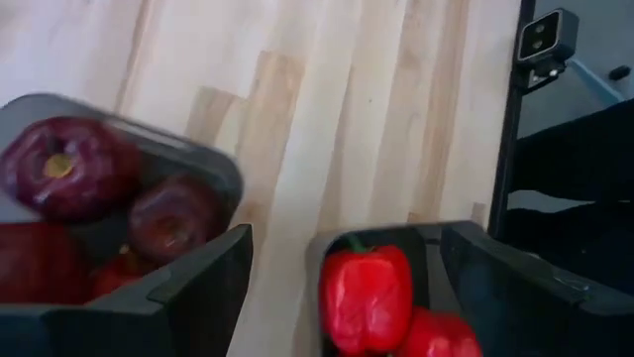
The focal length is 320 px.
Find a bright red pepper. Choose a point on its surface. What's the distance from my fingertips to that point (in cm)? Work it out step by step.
Where the fingertips would meet: at (349, 238), depth ≈ 11.0 cm
Bright red pepper: at (367, 297), depth ≈ 23.1 cm
Ahead = object depth - fingertip depth = 23.1 - 11.0 = 12.1 cm
Right of the fingertips ≈ 2.4 cm
Down from the fingertips ≈ 6.5 cm
Straight-line distance = √(ahead² + right² + down²) = √(12.1² + 2.4² + 6.5²) = 13.9 cm
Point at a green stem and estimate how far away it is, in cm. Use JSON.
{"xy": [358, 247], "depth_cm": 26.1}
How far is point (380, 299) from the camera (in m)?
0.23
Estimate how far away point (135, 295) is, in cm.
6.1
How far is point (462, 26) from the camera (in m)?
0.35
